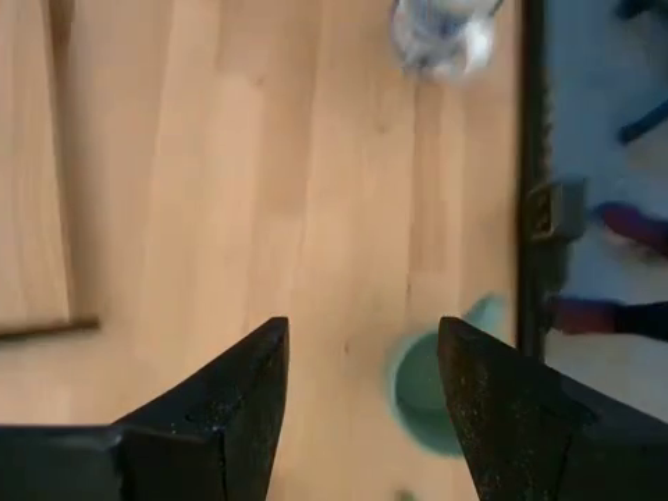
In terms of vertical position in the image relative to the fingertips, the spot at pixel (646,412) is further down.
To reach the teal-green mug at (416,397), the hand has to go right.
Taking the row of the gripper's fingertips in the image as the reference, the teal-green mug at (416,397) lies below it.
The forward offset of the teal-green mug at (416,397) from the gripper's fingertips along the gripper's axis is 22.7cm.
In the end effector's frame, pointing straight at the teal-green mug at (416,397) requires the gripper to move down.
